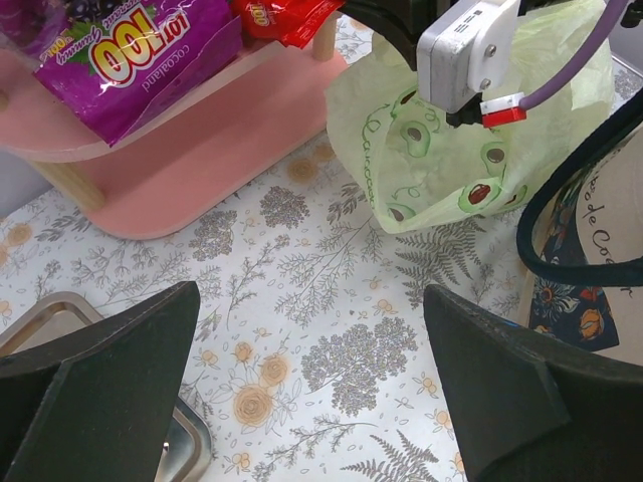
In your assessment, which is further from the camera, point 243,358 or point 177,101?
point 243,358

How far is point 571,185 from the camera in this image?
0.380 metres

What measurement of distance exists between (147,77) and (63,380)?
24.8cm

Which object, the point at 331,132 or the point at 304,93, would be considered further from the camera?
the point at 304,93

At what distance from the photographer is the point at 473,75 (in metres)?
0.196

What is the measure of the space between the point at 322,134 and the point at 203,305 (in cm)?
27.3

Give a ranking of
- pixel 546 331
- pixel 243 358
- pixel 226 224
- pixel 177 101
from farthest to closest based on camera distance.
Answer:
pixel 226 224, pixel 243 358, pixel 546 331, pixel 177 101

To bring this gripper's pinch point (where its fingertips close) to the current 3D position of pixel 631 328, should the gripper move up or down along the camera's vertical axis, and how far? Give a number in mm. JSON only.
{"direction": "down", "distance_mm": 42}

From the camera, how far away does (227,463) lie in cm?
38.7

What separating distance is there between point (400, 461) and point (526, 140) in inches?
13.02

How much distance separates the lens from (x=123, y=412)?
92mm

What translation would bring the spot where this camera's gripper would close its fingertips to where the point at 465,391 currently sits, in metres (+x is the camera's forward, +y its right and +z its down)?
(-0.041, 0.044, 0.023)

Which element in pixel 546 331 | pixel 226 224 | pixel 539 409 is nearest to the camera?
pixel 539 409

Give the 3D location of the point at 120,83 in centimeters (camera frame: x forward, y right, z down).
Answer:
(25.7, -12.7, -10.6)

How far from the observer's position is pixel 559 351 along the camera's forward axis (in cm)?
8.3

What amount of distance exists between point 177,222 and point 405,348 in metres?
0.296

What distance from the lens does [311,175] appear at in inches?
20.14

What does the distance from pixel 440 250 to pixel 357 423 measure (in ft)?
0.723

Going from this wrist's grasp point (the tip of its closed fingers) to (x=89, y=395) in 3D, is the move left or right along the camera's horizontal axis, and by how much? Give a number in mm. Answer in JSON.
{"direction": "left", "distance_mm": 44}

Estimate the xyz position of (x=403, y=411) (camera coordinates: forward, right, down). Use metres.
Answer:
(0.409, 0.094, 0.174)

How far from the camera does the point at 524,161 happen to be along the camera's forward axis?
0.349 metres

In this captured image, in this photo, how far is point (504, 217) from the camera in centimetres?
49.7

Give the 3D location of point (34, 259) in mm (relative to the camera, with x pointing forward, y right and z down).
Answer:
(460, -329, 18)

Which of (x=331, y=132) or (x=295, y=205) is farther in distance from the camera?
(x=295, y=205)

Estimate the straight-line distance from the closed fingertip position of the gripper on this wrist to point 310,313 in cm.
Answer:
30.1

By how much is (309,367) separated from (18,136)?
0.333 m

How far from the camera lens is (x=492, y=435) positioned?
0.092 metres
